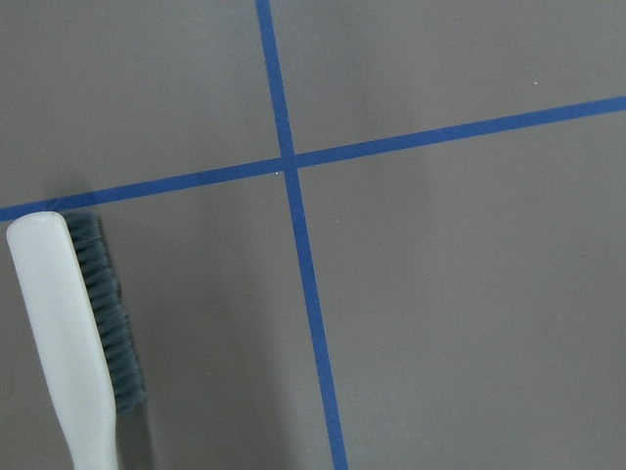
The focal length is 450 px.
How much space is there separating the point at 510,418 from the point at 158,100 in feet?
1.120

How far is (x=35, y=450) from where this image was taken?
0.330 metres

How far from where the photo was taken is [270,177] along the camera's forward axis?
1.077 feet

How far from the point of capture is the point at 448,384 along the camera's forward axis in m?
0.323

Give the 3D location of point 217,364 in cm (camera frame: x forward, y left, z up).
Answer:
(32.7, 7.0, -9.5)

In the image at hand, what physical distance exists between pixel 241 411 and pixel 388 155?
0.214 metres

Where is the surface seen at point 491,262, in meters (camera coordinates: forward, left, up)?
(0.324, -0.127, -0.021)

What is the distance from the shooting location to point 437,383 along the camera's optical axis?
1.062 feet

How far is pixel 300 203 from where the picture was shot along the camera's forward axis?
32.8cm

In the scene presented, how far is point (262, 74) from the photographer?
0.329 metres

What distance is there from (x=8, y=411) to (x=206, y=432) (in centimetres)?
14.8

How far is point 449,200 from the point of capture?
325mm

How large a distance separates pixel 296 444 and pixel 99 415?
0.441 ft

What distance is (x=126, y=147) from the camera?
13.01 inches

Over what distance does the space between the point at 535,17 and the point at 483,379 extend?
0.263 metres

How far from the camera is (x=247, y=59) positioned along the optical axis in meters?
0.329

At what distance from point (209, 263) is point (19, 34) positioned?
0.726 ft

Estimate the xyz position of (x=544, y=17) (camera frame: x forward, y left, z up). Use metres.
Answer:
(0.325, -0.166, 0.156)
